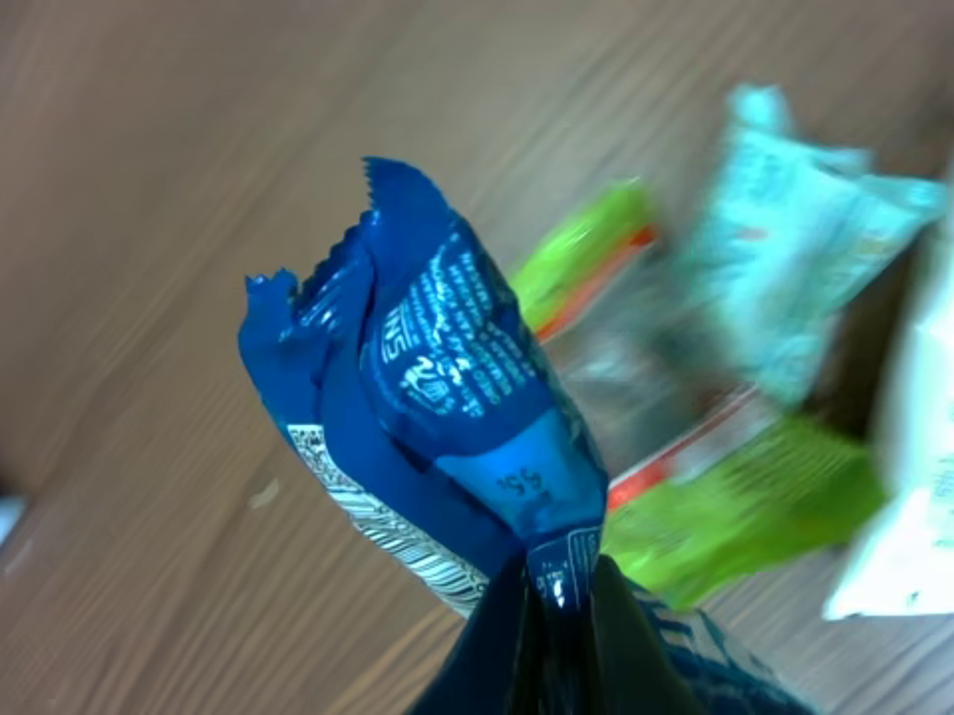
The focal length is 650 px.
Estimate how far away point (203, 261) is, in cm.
33.1
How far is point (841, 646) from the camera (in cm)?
29.1
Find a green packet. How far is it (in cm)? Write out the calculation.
Position in the image: (744, 487)
Endpoints: (528, 259), (784, 560)
Apparent span = sqrt((784 - 528)^2 + (560 - 259)^2) = 395 px
Actual span: about 15.7 cm
Depth = focal length * actual span / apparent span = 650 * 15.7 / 395 = 25.8 cm
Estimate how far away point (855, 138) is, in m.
0.258
